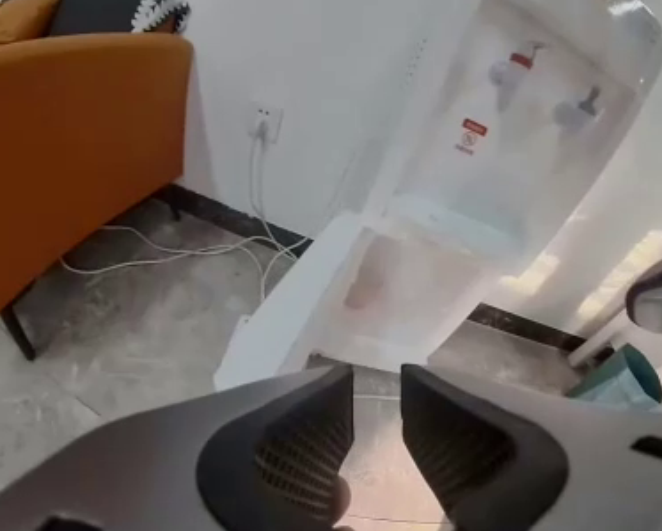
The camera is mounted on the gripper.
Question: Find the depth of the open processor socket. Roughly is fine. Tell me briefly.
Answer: This photo doesn't show any open processor socket.

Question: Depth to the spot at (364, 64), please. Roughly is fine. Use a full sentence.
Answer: The z-distance from the camera to the spot at (364, 64) is 18 inches.

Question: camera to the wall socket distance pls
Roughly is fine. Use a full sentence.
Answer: The camera's distance to the wall socket comes out to 24 inches.

